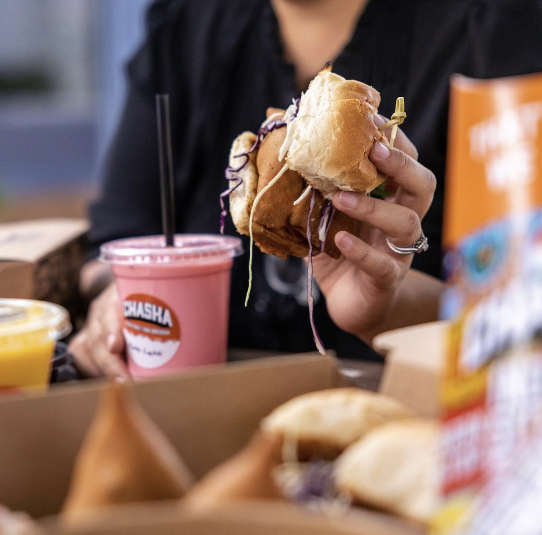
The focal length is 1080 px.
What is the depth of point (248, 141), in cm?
75.5
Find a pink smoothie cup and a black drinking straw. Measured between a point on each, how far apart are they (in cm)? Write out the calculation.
Pink smoothie cup: pixel (173, 299), depth ≈ 78.2 cm
Black drinking straw: pixel (165, 167), depth ≈ 81.4 cm
Gap across the image ≈ 9.9 cm
Depth gap = 81.4 - 78.2 = 3.2 cm
Straight-line distance = √(gap across the image² + depth gap²) = √(9.9² + 3.2²) = 10.4 cm
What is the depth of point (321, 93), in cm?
69.4
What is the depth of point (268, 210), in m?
0.726
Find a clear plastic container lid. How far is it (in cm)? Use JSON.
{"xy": [170, 253], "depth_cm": 78.8}
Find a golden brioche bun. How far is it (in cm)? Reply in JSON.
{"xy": [335, 135], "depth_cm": 68.6}
